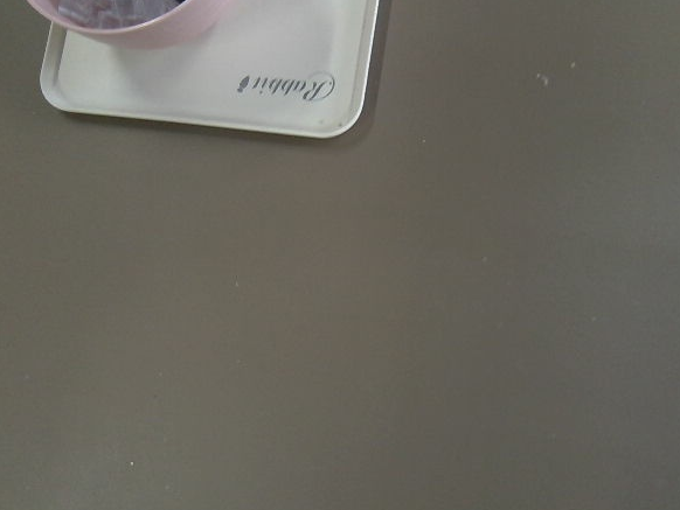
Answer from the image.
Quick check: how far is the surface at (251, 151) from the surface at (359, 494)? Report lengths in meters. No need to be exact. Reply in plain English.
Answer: From the surface at (251, 151) to the surface at (359, 494) it is 0.30 meters.
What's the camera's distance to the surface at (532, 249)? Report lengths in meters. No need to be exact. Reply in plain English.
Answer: Relative to the camera, the surface at (532, 249) sits at a depth of 0.44 meters.
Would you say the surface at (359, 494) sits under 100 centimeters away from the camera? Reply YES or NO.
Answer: YES
